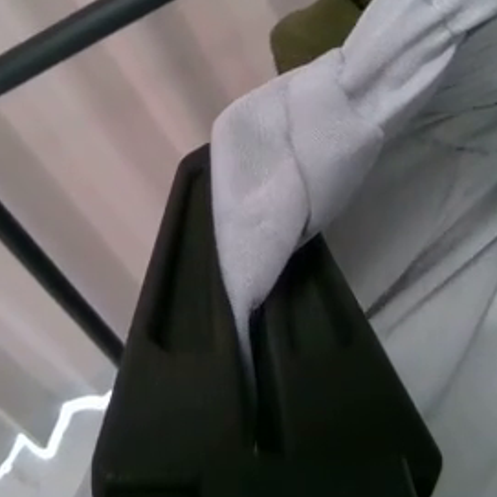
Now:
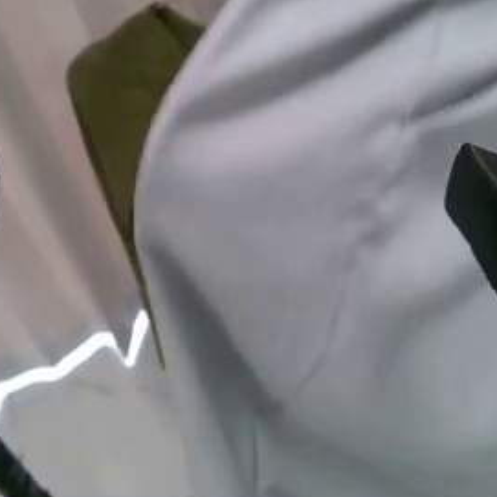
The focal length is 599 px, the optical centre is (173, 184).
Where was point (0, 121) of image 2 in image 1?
[182, 93]
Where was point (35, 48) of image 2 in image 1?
[217, 26]
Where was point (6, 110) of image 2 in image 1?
[190, 90]
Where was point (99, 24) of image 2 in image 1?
out of view
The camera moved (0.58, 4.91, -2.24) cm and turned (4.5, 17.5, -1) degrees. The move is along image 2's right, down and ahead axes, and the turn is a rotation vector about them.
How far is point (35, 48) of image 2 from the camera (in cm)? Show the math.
Match in image 1: (217, 26)
Lens distortion: small
With the camera's turn undone = (217, 26) rotated by (-4.5, -17.5, 1) degrees = (35, 72)
Shift in y = 72 - 48 = 24 px
Pixels from centre = 72 - 184 = -112 px
Depth = (focal length * move down - pixels from centre * move ahead) / shift = (599 * 4.91 - (-112) * (-2.24)) / 24 = (2941.09 - 250.88) / 24 = 2690.21 / 24 = 112.1 cm
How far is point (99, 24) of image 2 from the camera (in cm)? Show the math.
Match in image 1: out of view, so can't triangulate
Depth ~ 113.1 cm
